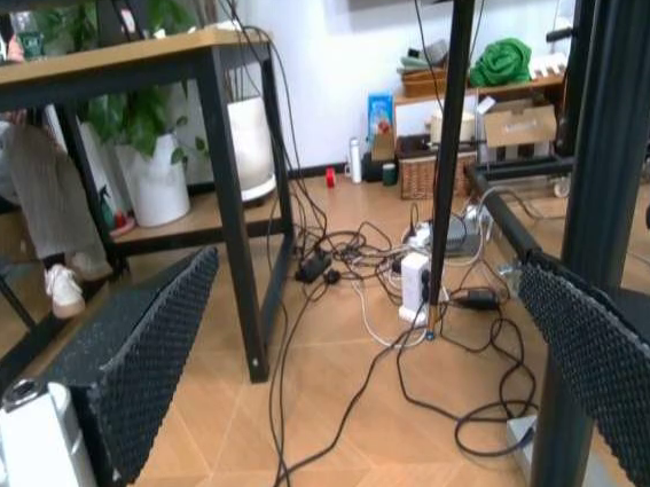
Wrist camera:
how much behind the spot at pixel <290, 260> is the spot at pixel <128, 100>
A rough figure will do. About 0.5 metres.
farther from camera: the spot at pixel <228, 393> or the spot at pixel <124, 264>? The spot at pixel <124, 264> is deeper.
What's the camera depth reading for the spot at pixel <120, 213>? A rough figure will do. The depth is 2.5 metres.
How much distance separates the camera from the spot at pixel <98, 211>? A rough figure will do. 1.8 metres.
